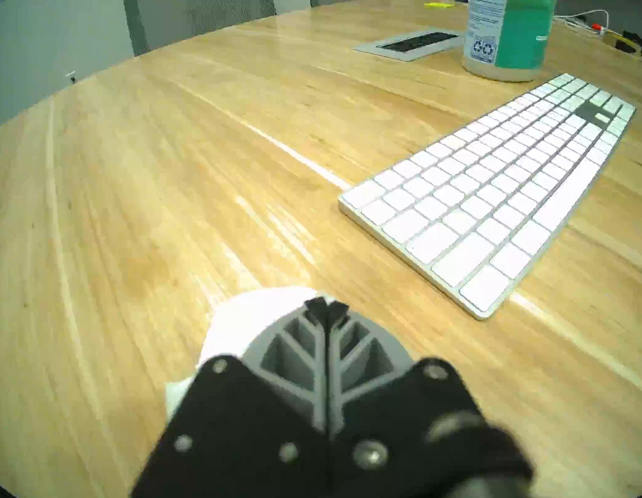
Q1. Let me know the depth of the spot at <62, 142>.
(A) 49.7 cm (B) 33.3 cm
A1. (B) 33.3 cm

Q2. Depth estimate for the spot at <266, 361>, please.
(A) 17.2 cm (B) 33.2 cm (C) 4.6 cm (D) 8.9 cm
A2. (D) 8.9 cm

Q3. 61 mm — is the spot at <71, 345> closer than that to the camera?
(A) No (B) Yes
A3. (A) No

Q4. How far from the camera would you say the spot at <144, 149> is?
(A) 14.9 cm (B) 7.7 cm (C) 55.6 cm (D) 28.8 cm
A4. (D) 28.8 cm

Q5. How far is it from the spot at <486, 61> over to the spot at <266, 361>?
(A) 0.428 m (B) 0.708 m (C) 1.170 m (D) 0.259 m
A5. (A) 0.428 m

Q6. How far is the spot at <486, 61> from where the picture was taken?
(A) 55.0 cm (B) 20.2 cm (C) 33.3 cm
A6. (C) 33.3 cm

